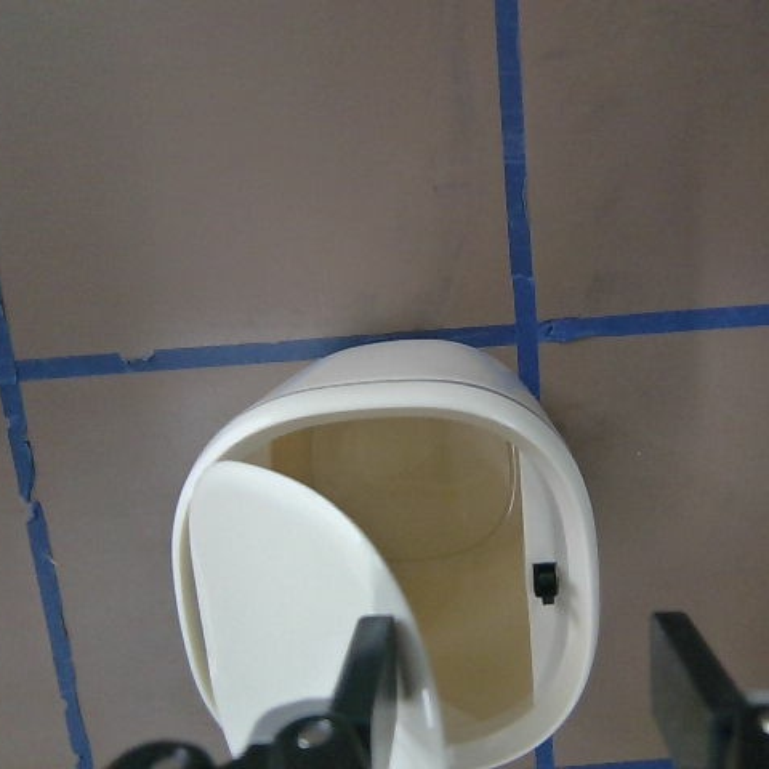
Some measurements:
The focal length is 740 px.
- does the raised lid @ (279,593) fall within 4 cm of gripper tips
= no
